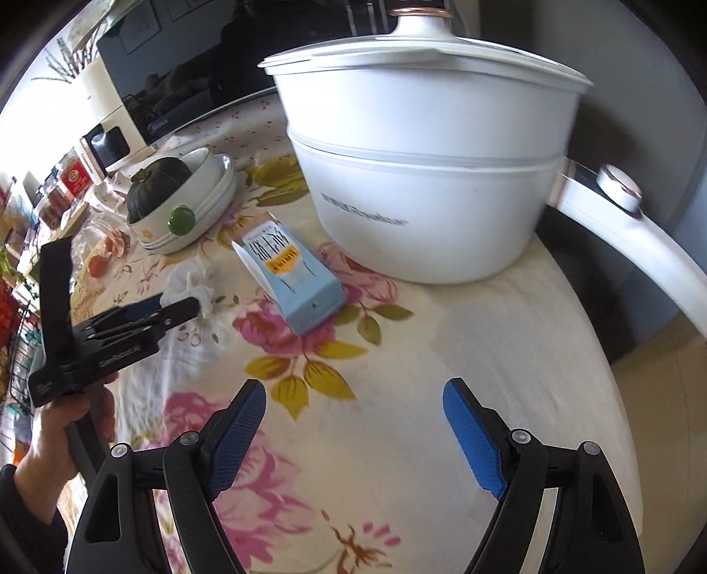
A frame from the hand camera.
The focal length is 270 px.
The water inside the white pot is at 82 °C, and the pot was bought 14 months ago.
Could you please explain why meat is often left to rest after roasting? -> Resting lets the juices settle back through the meat, so it stays moist when it is cut.
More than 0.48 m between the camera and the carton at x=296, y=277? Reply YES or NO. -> NO
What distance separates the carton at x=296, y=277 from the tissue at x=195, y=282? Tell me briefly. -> The distance is about 0.109 m.
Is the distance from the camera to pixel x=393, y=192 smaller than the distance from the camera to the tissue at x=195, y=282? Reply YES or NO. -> YES
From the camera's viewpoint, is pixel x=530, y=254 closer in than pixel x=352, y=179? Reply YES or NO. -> NO
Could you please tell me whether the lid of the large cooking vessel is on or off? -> The lid is on.
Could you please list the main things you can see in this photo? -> A pot, a carton, bowls, a dark green squash-like item, a floral tablecloth, a hand and grippers.
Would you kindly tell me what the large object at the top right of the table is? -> It is a white cooking pot with a long handle.
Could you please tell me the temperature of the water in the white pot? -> 82 °C
